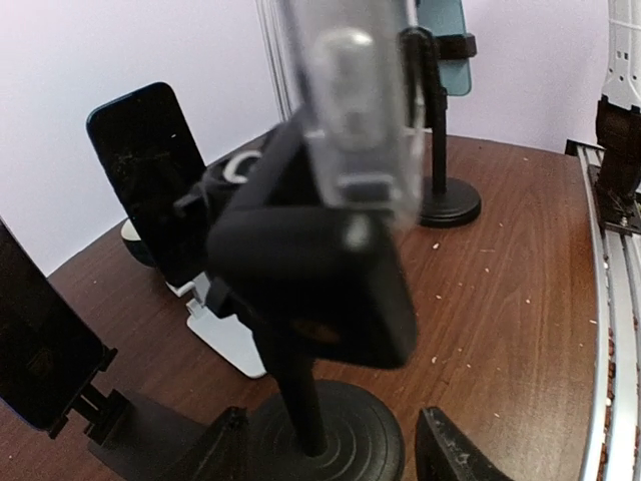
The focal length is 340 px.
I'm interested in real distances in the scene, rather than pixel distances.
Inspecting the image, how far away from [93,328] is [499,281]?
44.9 cm

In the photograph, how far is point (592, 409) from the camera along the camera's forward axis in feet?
0.584

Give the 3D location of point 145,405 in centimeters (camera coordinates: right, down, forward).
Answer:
(-15.4, 13.0, 23.5)

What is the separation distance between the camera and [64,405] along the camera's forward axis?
0.137 metres

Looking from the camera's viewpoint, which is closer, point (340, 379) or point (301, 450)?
point (301, 450)

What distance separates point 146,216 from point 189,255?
0.047 metres

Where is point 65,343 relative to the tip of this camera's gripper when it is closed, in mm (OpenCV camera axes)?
(-154, 0, 56)

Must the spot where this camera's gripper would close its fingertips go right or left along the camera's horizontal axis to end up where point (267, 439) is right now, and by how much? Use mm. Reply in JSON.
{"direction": "left", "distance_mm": 43}

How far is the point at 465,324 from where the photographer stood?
0.881ft

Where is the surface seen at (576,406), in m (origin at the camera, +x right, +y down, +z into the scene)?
(0.183, 0.115, 0.185)

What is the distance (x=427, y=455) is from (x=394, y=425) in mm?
142

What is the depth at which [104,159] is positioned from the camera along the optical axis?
18.7 centimetres

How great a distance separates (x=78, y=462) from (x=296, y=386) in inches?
9.41

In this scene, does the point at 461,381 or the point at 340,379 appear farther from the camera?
the point at 340,379

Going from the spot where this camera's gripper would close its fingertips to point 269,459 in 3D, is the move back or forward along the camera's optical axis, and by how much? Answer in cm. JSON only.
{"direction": "forward", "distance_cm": 10.0}

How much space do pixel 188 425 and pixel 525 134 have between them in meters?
0.732

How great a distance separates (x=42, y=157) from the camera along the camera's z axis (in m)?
0.409

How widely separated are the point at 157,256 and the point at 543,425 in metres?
0.305

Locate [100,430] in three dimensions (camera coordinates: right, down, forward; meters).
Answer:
(-0.184, 0.145, 0.203)

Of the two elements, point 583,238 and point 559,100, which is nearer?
point 583,238

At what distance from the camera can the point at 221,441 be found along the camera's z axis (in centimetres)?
7.0

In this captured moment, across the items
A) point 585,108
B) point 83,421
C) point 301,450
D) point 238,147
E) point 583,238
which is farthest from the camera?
point 238,147

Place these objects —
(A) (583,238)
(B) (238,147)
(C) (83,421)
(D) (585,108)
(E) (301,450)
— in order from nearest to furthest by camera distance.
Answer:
(E) (301,450), (C) (83,421), (A) (583,238), (D) (585,108), (B) (238,147)

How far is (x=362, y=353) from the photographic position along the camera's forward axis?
0.053 m

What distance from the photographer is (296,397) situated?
14.5 cm

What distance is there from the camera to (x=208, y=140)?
702 millimetres

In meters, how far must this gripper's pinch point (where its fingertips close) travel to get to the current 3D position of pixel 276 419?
0.146
